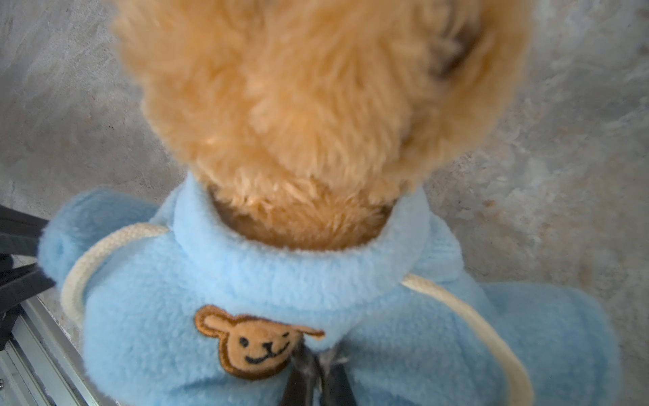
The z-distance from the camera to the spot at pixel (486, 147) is 0.126 metres.
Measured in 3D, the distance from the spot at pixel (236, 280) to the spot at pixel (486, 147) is 0.143 metres.
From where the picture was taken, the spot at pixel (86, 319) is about 0.076 metres away.
